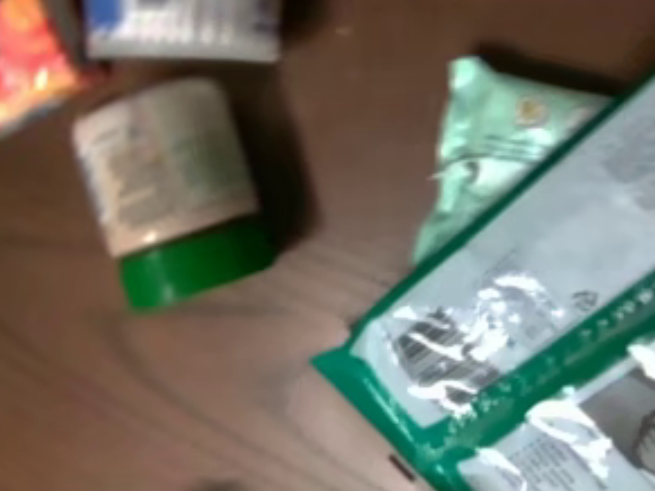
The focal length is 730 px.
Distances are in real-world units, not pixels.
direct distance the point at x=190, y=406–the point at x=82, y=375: 2.8 in
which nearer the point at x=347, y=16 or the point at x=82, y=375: the point at x=347, y=16
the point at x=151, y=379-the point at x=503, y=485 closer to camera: the point at x=503, y=485
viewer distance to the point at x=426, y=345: 11.3 in
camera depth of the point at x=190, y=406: 14.7 in
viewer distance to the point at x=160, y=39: 10.4 in
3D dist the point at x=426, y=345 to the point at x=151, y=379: 6.5 in
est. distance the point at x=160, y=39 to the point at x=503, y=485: 8.6 in
